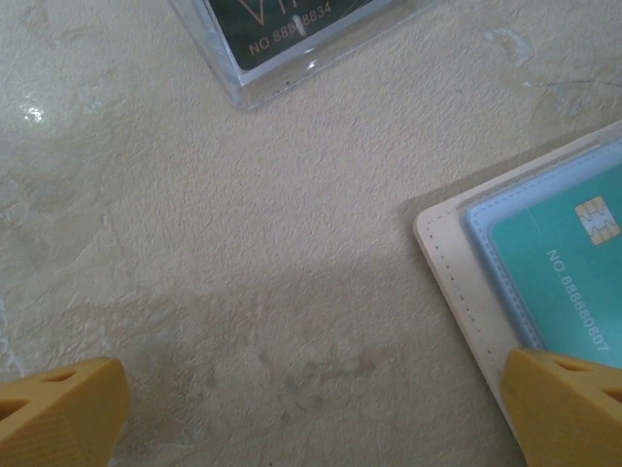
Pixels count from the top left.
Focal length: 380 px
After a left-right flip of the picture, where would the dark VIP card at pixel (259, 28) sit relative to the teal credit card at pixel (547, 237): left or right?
Right
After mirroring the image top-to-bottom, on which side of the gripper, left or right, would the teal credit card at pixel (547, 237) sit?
Right
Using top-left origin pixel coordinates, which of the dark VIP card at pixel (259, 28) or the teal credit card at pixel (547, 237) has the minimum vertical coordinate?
The dark VIP card
